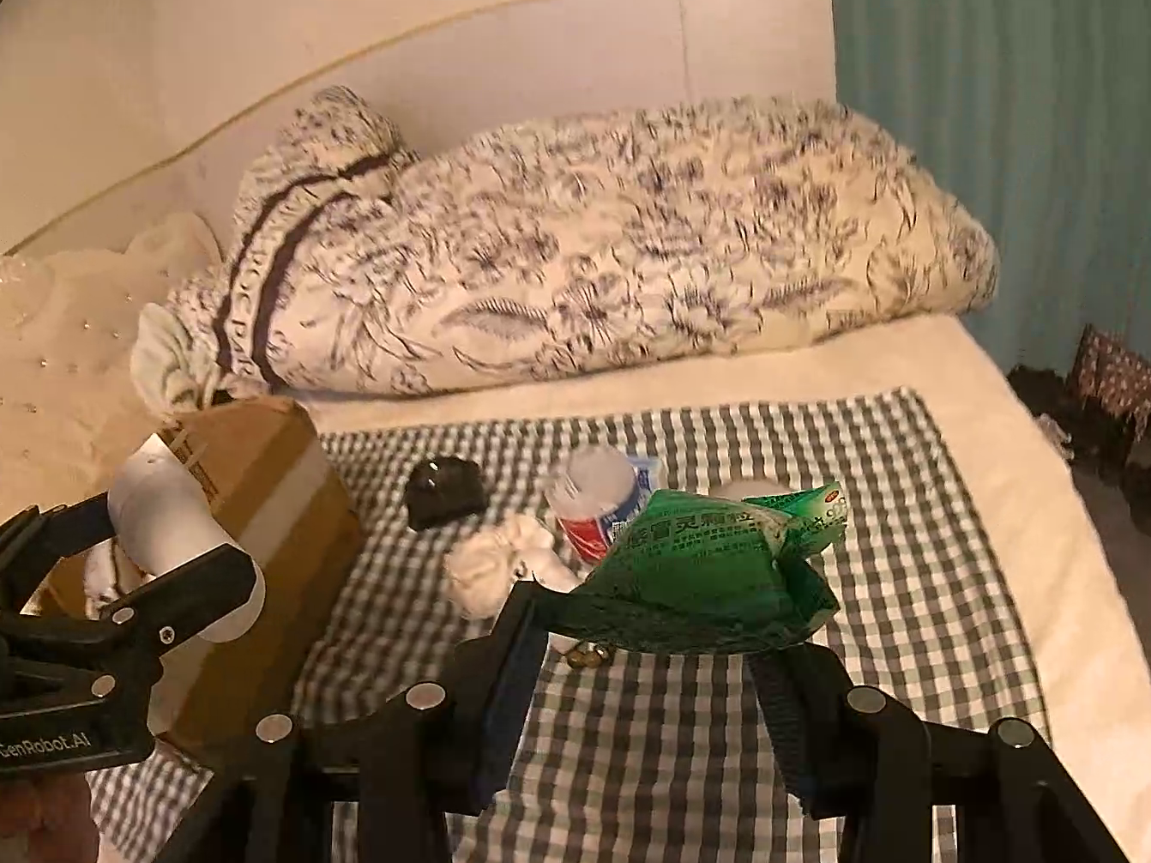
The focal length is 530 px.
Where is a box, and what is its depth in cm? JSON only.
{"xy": [268, 462], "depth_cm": 31.5}
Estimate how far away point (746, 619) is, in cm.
9.1
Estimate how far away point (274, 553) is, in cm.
31.2
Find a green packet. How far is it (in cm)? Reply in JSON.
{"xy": [701, 575], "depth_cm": 10.0}
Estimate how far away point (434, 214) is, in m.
0.594
